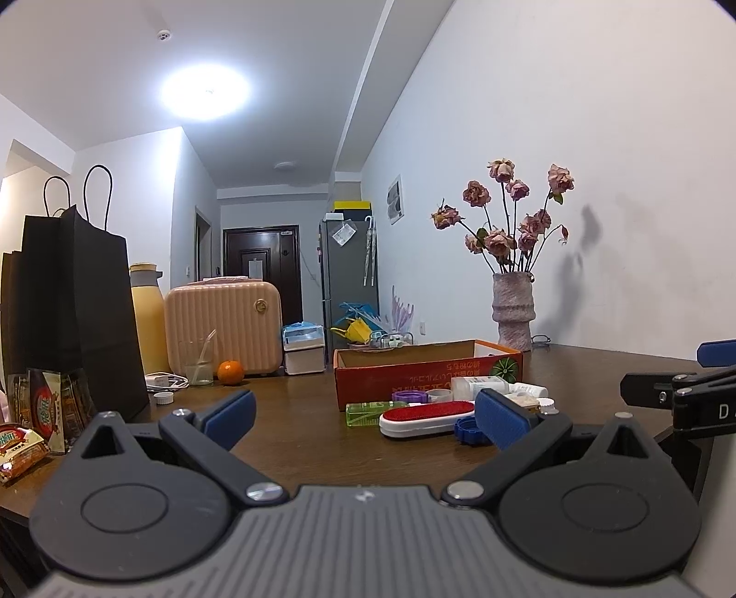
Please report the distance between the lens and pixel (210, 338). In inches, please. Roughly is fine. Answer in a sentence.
Pixel (210, 338) has a depth from the camera of 30 in.
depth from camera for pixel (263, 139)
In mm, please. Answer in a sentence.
Relative to the camera, pixel (263, 139) sits at a depth of 3255 mm.
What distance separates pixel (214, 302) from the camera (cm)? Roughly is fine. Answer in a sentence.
Looking through the camera, pixel (214, 302) is about 77 cm away.
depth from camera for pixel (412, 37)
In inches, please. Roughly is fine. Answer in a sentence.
Pixel (412, 37) lies at roughly 66 in from the camera.
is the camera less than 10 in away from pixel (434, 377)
No
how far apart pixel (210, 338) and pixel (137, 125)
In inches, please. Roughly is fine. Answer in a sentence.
Pixel (210, 338) and pixel (137, 125) are 120 in apart.
